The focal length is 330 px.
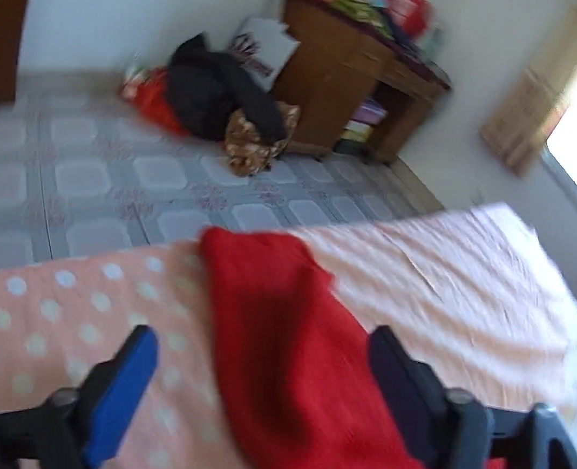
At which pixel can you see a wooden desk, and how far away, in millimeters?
(346, 90), 1452 millimeters

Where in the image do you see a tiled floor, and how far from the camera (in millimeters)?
[1,177], 740 millimeters

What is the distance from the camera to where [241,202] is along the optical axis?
1234 mm

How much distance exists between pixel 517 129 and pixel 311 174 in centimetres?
136.2

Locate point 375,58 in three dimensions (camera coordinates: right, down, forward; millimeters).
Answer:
(418, -817, 1352)

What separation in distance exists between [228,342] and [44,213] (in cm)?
91.1

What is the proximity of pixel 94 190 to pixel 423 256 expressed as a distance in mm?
964

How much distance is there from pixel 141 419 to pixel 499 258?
1.983 feet

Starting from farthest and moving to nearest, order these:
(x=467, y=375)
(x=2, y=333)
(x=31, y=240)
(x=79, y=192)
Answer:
(x=79, y=192) > (x=31, y=240) > (x=467, y=375) > (x=2, y=333)

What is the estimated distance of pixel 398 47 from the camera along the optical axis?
1.342 metres

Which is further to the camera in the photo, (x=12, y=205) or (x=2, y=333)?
(x=12, y=205)

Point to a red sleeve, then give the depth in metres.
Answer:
[298, 360], 0.151 metres

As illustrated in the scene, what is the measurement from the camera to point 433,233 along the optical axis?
425 mm

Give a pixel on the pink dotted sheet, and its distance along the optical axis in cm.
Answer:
(1, 360), 8.4 cm

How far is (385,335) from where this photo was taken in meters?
0.096

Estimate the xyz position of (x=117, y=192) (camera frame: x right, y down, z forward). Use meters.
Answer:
(-0.546, -0.137, 0.957)

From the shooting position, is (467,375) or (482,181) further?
(482,181)

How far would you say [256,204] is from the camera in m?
1.274

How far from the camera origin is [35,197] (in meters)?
0.776

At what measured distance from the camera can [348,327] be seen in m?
0.177

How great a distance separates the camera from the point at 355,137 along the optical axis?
1.937 metres
